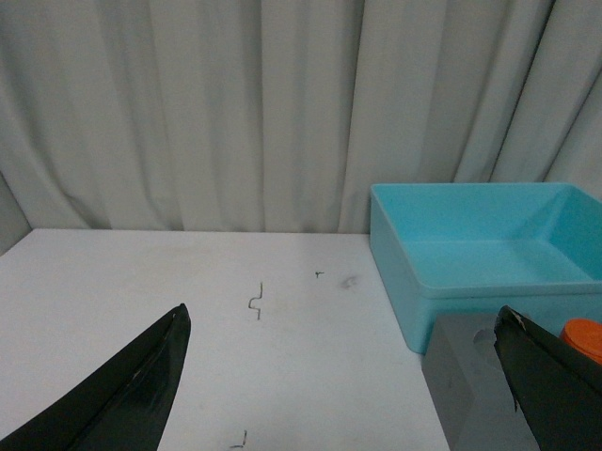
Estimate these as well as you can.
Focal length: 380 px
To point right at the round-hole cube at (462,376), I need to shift 0.12 m right and 0.18 m down.
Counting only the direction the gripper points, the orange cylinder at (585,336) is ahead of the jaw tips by 0.16 m.
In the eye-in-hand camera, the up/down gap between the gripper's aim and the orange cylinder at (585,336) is 0.18 m down.
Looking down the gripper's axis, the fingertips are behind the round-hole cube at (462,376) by 0.12 m.
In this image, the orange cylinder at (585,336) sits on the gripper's right.
